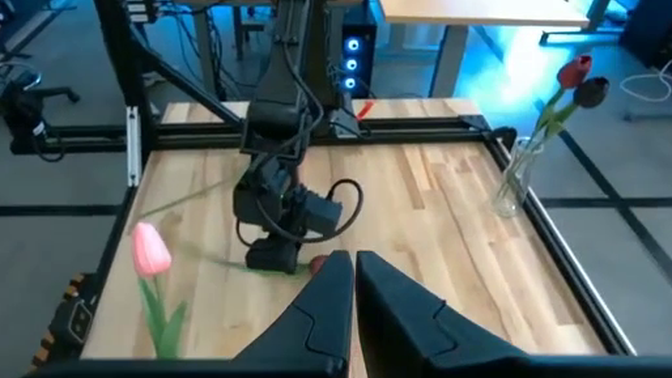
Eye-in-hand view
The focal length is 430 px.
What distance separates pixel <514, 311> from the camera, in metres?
Approximately 0.64 m.
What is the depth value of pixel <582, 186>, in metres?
It's about 2.12 m away.
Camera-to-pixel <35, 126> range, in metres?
About 0.84 m from the camera.
